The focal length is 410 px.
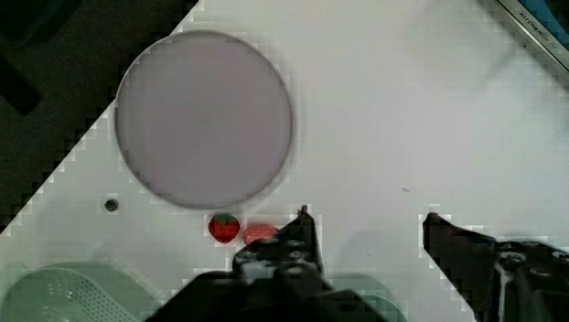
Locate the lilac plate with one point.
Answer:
(204, 117)

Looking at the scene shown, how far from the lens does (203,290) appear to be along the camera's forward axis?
0.10m

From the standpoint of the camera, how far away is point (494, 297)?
127 mm

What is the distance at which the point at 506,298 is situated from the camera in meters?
0.12

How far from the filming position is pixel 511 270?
11.8 centimetres
